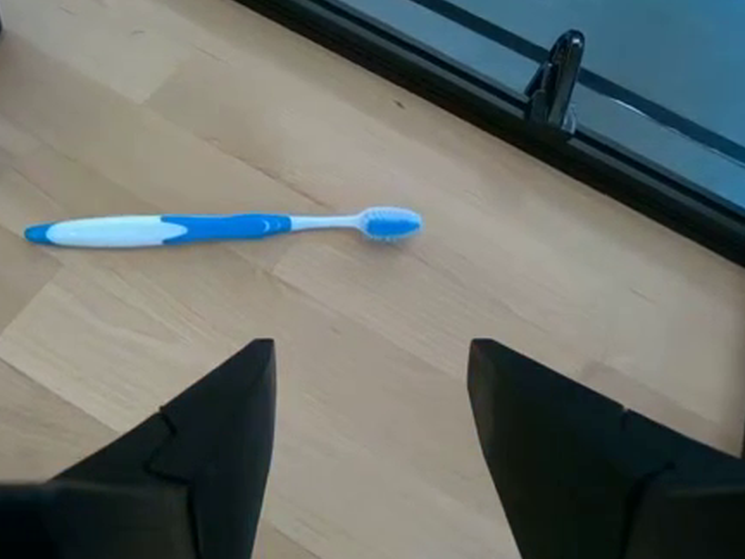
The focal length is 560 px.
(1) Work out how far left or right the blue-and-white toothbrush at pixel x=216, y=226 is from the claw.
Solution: left by 6.2 centimeters
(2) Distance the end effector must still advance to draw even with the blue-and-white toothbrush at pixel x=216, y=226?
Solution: 15.3 centimeters
